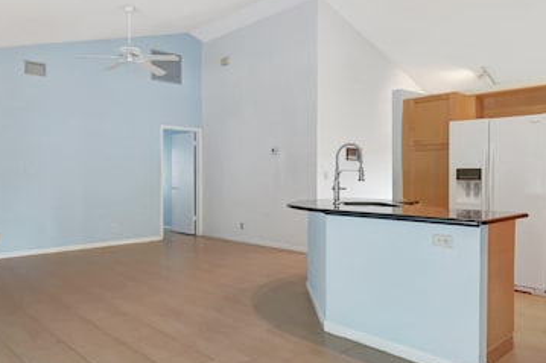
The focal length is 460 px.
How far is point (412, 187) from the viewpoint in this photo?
232 inches

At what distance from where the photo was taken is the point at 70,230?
6492 millimetres

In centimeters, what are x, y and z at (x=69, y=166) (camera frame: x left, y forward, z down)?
(301, 648, -23)

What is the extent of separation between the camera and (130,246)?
22.5 ft

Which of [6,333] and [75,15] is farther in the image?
[75,15]

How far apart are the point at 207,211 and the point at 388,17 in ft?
14.1

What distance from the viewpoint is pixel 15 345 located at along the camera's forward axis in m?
3.00

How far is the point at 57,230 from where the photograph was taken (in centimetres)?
636

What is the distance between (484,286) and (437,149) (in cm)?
314

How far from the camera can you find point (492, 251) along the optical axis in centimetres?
283

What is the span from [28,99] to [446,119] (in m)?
5.44

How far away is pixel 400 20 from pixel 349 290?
14.9ft

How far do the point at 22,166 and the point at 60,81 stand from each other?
1.34 m

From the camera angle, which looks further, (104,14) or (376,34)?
(376,34)

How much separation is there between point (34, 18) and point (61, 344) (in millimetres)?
3395

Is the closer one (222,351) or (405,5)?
(222,351)

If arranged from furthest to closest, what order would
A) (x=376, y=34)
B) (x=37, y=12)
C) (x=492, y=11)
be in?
(x=376, y=34)
(x=492, y=11)
(x=37, y=12)

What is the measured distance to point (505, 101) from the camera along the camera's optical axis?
5752 mm

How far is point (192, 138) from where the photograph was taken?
822 cm

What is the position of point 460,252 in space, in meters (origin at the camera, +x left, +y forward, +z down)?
(-1.05, 2.72, 0.40)

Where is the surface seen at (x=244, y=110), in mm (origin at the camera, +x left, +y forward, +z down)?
(498, 7472, -1179)

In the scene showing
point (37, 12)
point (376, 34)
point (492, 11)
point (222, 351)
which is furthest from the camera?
point (376, 34)

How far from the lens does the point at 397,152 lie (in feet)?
21.1
